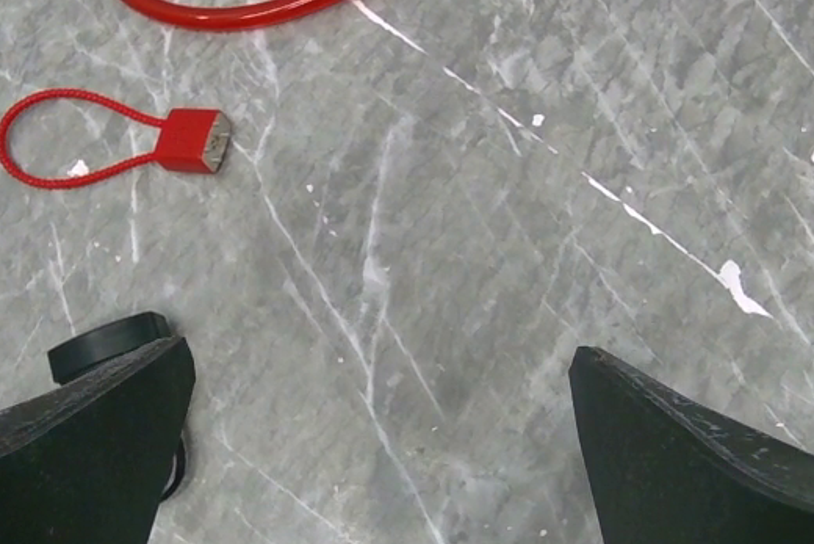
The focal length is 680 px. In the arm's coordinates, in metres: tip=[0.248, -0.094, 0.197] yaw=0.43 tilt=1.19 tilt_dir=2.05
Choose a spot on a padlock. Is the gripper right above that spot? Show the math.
Padlock: at (199, 138)
Going straight down, the gripper lands at: (438, 432)
Offset right in the picture ≈ -0.124 m
Offset up in the picture ≈ 0.148 m
Picture right, in the arm's axes = (cos(yaw), sin(yaw)) = (cos(0.43), sin(0.43)) = (0.909, 0.417)
Picture up, in the arm's axes = (-sin(yaw), cos(yaw)) = (-0.417, 0.909)
Move = offset right × picture right + offset up × picture up = -0.124 × (0.909, 0.417) + 0.148 × (-0.417, 0.909) = (-0.174, 0.083) m
Target = tip + move = (0.248, -0.094) + (-0.174, 0.083) = (0.074, -0.011) m
Length of the move = √((-0.174)² + 0.083²) = 0.193 m
Lined up (within 0.02 m)? 0.193 ≥ 0.02, so no
